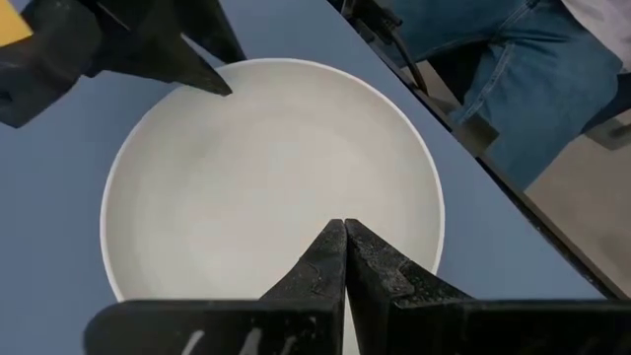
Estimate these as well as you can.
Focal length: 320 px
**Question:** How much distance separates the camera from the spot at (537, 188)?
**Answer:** Somewhere near 114.4 cm.

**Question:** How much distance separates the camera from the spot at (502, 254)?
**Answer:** Somewhere near 21.0 cm.

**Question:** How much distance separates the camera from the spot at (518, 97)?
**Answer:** Somewhere near 50.2 cm.

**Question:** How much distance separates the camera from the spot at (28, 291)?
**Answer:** Somewhere near 17.8 cm.

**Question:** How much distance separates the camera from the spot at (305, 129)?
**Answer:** Somewhere near 22.6 cm.

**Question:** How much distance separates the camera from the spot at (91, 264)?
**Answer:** Somewhere near 18.6 cm.

